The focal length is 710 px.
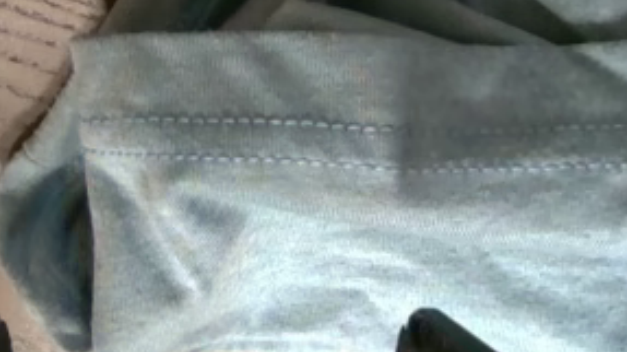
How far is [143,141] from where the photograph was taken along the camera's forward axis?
5.00 inches

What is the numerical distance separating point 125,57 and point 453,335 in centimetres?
7.3

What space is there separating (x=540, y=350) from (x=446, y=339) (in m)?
0.105

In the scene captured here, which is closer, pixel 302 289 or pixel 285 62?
pixel 285 62

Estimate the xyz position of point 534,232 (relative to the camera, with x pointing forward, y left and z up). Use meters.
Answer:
(0.147, -0.042, -0.010)

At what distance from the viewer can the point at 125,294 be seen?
0.145m

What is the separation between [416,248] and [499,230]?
0.017 metres

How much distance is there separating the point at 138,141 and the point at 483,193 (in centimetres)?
6.5

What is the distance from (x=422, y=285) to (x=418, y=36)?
6.0 centimetres

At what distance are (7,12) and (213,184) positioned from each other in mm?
53

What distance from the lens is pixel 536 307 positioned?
17.2 cm

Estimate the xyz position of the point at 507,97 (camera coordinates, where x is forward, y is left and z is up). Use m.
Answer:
(0.136, -0.035, 0.015)

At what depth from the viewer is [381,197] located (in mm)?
136

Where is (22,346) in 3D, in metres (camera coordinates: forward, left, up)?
(0.178, 0.074, -0.044)

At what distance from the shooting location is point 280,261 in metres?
0.152

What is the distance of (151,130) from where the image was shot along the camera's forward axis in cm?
12.7

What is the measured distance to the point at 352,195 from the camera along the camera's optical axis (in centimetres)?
13.5

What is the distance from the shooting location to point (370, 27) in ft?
0.420

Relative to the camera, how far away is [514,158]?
13.8 centimetres

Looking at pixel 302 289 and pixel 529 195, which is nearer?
pixel 529 195

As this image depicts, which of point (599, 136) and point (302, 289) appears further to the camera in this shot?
point (302, 289)
